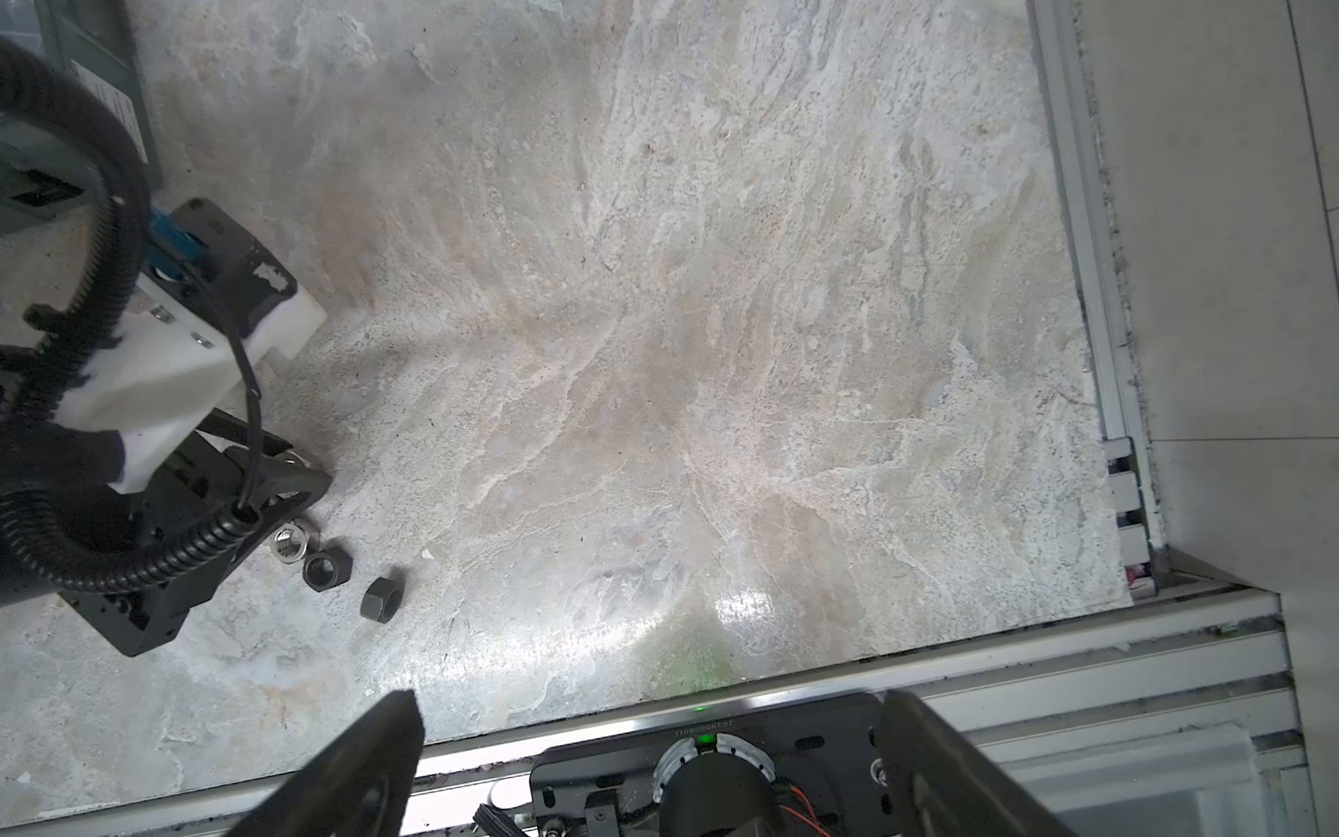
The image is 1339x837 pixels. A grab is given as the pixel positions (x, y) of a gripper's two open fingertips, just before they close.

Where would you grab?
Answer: [[381, 633], [395, 559]]

